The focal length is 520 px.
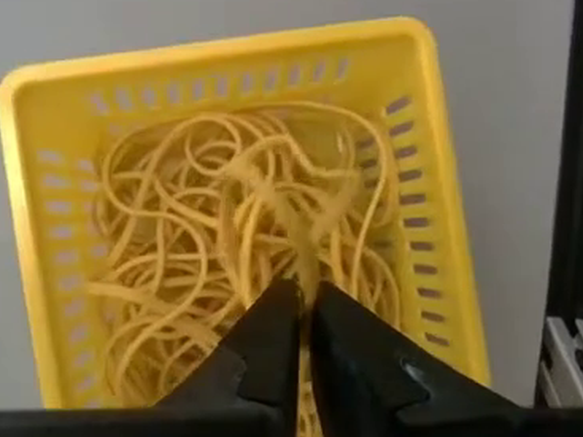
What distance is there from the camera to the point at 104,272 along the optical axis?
0.512 feet

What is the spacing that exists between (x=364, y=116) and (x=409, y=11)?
64 mm

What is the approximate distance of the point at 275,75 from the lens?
14.9 centimetres

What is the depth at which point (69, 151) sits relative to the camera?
145 mm

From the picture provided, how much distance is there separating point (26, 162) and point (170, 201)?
0.045 meters

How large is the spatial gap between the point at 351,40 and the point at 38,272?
0.102 metres

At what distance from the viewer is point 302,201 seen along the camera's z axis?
16.4 centimetres

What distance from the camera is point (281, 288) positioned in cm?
10.1

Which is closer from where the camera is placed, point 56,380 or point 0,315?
point 56,380

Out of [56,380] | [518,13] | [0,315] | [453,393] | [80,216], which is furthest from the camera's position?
[518,13]

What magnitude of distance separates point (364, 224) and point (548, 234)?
3.75 inches

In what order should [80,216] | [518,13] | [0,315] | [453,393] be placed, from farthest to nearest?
[518,13] → [0,315] → [80,216] → [453,393]

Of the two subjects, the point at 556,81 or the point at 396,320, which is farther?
the point at 556,81

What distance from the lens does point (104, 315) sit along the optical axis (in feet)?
0.497

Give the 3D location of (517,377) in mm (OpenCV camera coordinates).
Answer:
(90, 64, 213)

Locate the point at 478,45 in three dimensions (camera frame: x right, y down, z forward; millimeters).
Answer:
(74, -69, 210)

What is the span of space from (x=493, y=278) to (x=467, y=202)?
32 mm

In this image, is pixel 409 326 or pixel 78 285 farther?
pixel 409 326

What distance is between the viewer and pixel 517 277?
0.213 meters

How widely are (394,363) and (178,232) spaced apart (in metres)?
0.103

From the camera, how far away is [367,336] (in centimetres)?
7.9

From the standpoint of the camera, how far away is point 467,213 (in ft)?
0.687

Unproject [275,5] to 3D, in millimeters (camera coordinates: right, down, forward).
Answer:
(-6, -81, 195)
